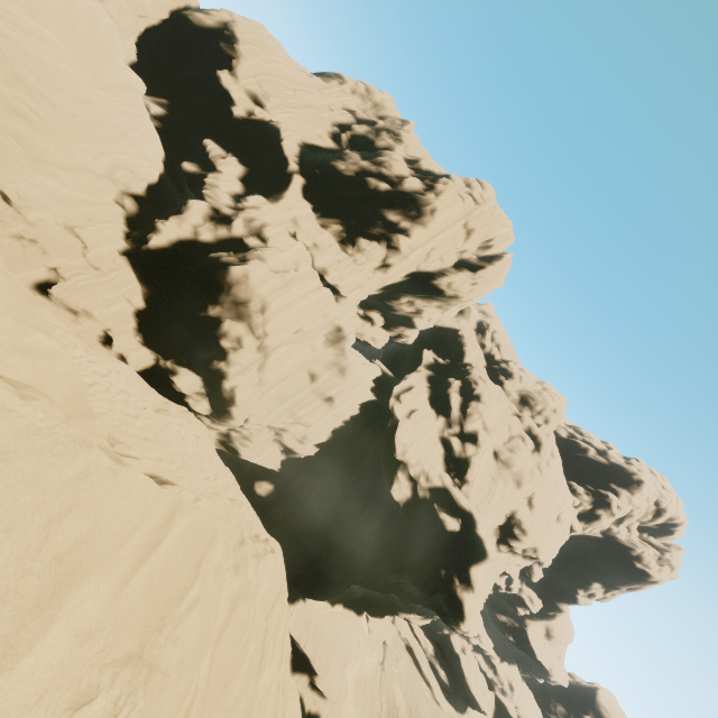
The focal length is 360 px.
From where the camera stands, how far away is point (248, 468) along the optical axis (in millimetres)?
36688

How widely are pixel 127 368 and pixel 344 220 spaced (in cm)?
2329

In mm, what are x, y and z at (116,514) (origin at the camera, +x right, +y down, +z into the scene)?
(-2730, 1746, 4035)

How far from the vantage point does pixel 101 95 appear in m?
26.0

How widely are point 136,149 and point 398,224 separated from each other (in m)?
21.8

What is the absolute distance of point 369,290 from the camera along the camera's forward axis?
126 ft

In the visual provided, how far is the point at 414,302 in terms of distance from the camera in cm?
4241

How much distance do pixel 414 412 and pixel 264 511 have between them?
17.6 m

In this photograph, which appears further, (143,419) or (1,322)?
(143,419)

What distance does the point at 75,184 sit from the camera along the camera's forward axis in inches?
985

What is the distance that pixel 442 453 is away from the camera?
37.2m

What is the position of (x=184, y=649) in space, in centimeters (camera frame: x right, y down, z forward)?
(-237, 393, 487)

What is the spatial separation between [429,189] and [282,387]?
886 inches

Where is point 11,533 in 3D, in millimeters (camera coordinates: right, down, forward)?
(-2745, 1379, 2838)

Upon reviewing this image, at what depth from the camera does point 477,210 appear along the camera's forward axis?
34469mm

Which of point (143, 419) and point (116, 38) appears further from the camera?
point (116, 38)

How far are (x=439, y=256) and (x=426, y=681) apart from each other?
5778cm

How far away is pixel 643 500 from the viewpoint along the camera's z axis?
55.2 metres

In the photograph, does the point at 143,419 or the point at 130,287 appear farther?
the point at 130,287

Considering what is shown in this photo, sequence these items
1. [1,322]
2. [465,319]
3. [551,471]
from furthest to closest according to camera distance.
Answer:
[465,319], [551,471], [1,322]

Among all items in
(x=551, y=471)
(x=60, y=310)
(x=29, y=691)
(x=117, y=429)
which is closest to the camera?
(x=29, y=691)

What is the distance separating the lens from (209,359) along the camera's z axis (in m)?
28.0

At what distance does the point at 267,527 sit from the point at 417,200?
3170 cm
